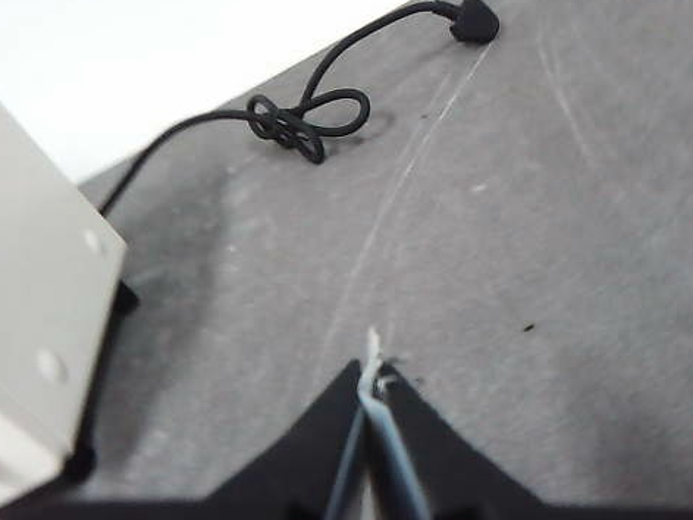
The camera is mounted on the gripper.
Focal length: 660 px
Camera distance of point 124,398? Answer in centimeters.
39.4 centimeters

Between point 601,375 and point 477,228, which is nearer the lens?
point 601,375

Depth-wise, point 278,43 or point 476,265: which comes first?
point 476,265

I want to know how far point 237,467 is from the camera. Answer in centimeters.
30.7 centimeters

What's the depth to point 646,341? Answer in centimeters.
24.9 centimeters

